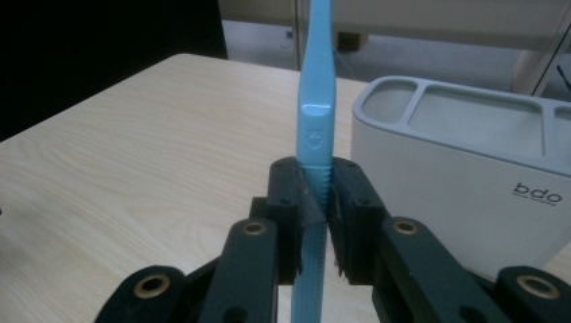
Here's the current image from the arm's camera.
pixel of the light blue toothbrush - column 317, row 101
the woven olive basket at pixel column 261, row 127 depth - No woven olive basket visible.
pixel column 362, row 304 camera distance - 210 millimetres.
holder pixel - column 470, row 175
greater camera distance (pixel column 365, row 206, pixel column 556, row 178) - Pixel column 556, row 178.
